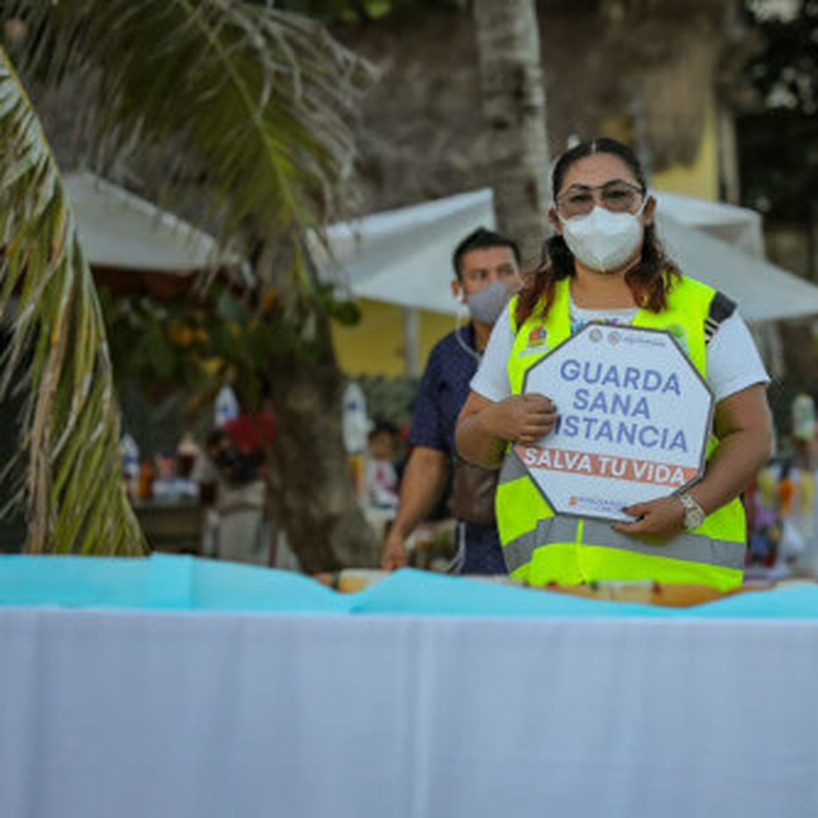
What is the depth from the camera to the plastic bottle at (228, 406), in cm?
1331.2
